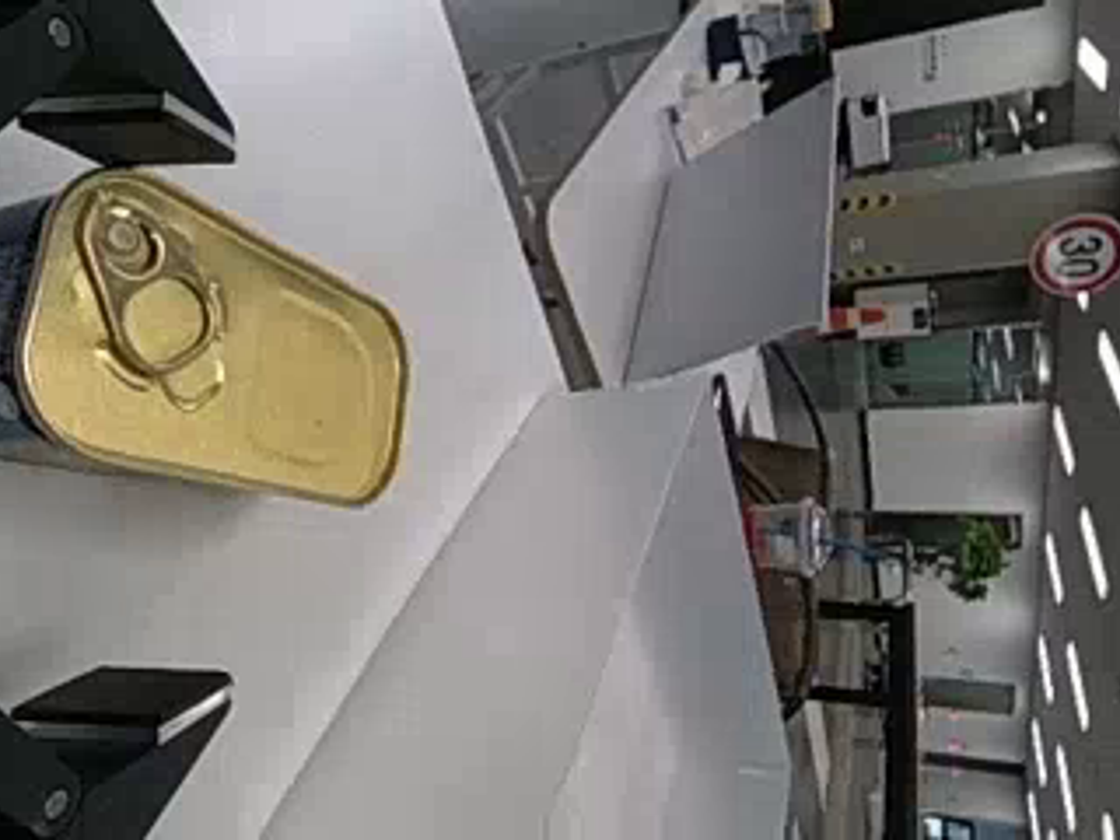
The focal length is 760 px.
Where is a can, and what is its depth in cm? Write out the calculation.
Location: (173, 355)
Edge pixels: (159, 475), (196, 201)
Apparent span = sqrt((196 - 159)^2 + (475 - 201)^2) = 276 px
Real span ≈ 5.6 cm
Depth = focal length * real span / apparent span = 760 * 5.6 / 276 = 15.4 cm
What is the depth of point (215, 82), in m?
0.22
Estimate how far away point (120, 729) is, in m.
0.13
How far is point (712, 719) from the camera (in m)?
0.54
